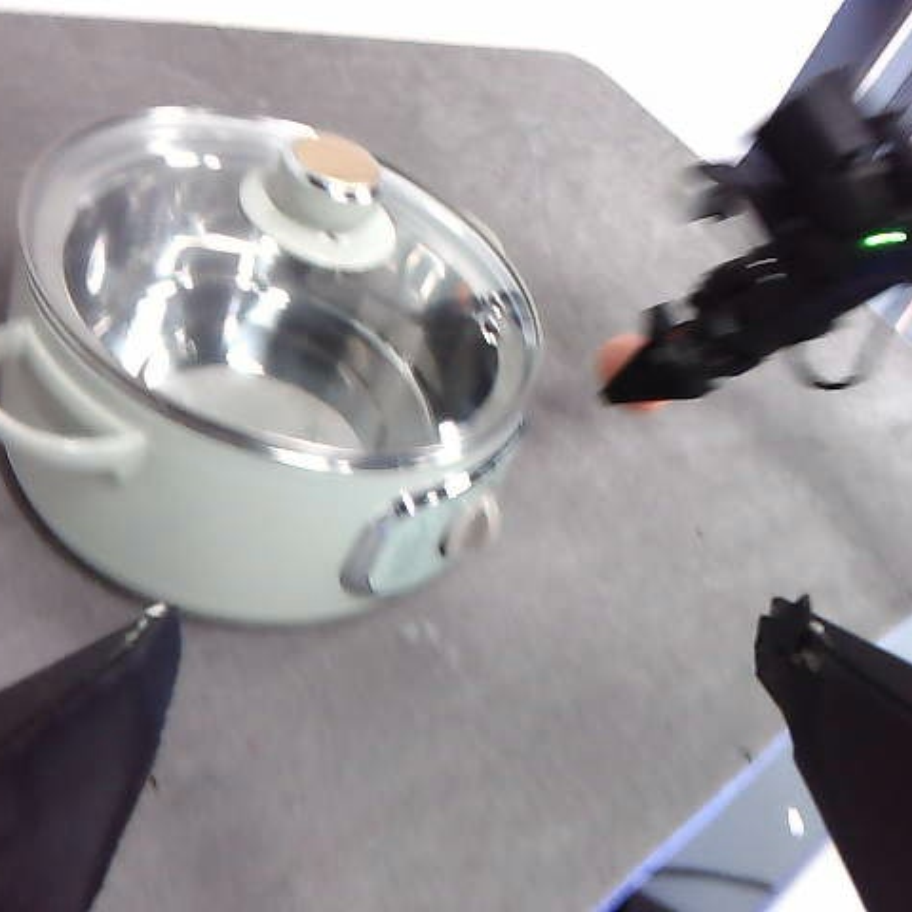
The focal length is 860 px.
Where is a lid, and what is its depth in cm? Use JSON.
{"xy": [289, 323], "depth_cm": 51.2}
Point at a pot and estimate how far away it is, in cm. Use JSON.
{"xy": [263, 360], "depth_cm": 52.2}
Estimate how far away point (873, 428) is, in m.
0.791
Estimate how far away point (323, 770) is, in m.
0.395
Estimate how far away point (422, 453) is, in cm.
36.2
